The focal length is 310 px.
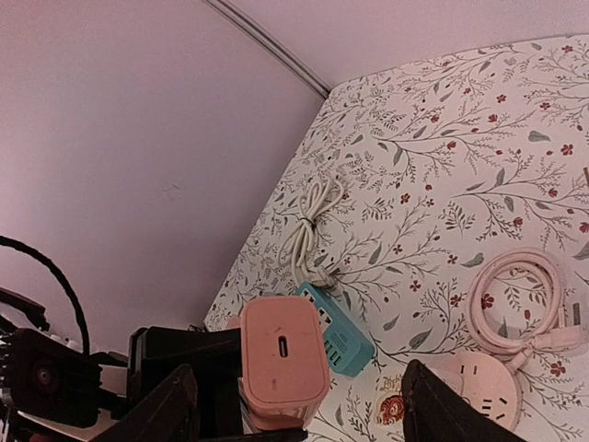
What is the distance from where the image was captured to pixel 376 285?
396 mm

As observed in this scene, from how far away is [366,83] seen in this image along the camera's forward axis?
682 mm

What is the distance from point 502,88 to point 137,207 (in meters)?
0.731

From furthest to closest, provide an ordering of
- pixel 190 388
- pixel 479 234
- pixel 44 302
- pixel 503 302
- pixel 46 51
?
pixel 44 302 > pixel 46 51 > pixel 479 234 > pixel 503 302 > pixel 190 388

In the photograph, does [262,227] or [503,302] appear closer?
[503,302]

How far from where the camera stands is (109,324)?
0.629 m

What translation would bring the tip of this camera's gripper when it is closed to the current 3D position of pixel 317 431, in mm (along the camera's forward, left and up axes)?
(244, -26, -217)

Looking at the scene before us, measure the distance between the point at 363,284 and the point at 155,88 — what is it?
59.8 cm

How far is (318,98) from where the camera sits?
852mm

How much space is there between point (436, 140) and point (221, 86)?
1.700ft

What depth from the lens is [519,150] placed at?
313 mm

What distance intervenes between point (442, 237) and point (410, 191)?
0.099m

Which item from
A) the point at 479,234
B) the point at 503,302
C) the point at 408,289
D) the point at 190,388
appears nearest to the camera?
the point at 190,388

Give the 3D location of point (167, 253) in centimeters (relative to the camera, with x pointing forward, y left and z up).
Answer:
(69.0, 29.8, -8.0)

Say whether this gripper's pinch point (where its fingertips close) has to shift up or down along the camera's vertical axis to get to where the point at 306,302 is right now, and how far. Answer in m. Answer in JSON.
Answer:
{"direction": "up", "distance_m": 0.023}

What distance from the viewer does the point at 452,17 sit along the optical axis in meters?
0.418

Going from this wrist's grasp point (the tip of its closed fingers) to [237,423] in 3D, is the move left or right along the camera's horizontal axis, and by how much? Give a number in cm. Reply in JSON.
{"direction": "left", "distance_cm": 3.6}

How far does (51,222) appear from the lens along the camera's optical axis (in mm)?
537

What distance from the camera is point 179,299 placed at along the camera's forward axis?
2.353ft

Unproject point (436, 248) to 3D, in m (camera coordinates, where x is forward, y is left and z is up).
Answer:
(0.352, -0.170, -0.035)

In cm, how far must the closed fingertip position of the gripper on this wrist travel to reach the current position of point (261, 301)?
3.2

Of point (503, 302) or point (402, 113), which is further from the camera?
point (402, 113)

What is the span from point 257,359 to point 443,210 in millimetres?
347

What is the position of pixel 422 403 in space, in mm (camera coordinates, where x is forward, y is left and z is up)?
(75, -37, -53)

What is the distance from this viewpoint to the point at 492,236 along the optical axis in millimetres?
300

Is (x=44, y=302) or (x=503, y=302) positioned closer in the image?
(x=503, y=302)

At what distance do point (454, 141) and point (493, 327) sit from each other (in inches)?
10.55
